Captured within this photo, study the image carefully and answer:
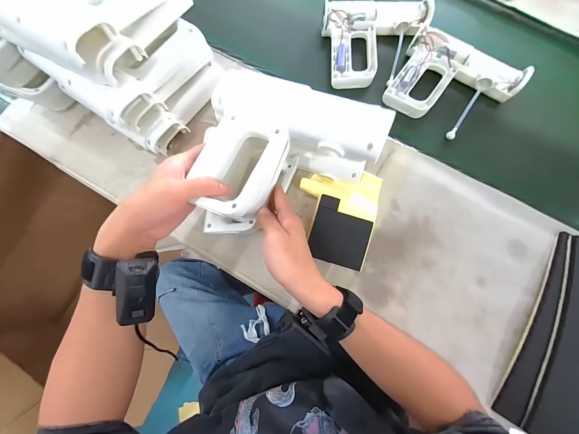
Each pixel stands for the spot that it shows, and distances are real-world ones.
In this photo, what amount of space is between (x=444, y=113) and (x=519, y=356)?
417 mm

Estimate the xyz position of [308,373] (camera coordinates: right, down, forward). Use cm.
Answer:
(3.0, 25.3, 39.4)

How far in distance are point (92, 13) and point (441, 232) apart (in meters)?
0.559

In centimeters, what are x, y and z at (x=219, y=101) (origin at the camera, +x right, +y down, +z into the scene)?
(-8.4, -13.7, 29.0)

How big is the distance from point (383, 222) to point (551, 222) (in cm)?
27.3

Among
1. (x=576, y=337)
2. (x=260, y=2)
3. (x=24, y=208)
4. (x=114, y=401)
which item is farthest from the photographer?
(x=24, y=208)

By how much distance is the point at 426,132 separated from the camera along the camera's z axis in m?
0.468

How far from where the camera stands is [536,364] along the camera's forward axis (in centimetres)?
34.4

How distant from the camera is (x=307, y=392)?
0.368 m

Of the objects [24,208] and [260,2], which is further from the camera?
[24,208]

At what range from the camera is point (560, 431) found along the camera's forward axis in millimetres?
325

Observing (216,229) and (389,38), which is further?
(389,38)

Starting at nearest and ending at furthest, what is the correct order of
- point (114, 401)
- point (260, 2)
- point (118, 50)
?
1. point (114, 401)
2. point (118, 50)
3. point (260, 2)

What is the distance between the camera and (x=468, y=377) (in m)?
0.362

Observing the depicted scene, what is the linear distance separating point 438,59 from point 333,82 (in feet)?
0.702

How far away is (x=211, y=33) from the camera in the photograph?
0.520 metres

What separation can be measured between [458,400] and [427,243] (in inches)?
8.24

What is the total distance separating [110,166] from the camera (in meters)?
0.423

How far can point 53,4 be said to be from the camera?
295 millimetres

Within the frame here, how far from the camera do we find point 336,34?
1.575 feet

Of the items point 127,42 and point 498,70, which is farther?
point 498,70

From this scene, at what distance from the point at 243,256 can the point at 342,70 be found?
39.0 cm

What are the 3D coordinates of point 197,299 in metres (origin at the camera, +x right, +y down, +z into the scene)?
(-0.228, 0.205, 0.603)
